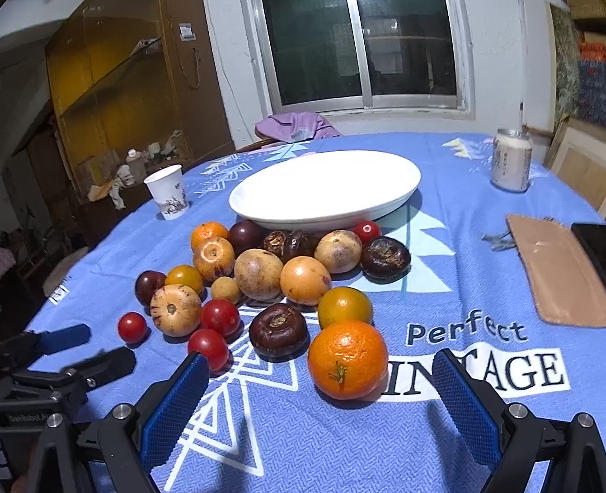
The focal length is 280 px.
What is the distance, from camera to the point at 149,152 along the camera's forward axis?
1.612 meters

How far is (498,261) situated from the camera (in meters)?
0.215

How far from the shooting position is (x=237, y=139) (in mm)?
1596

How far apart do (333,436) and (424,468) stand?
0.173 feet

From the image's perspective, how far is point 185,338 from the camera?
21.5cm

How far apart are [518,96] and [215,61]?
1.685m

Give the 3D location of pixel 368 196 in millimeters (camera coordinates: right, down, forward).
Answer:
(87, -67, 359)

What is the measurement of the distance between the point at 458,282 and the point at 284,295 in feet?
0.475

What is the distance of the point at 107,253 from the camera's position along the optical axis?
1.311 feet

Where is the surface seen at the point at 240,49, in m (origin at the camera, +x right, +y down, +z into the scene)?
(-0.372, -1.123, 1.267)

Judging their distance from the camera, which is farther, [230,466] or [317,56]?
[317,56]

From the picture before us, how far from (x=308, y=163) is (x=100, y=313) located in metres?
0.393

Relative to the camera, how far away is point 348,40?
1.236m

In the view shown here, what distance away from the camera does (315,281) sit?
20.8 centimetres

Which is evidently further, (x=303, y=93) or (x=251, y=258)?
(x=303, y=93)

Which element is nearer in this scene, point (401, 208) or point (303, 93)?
point (401, 208)

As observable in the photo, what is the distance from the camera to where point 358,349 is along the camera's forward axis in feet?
0.437

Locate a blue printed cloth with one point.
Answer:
(568,406)
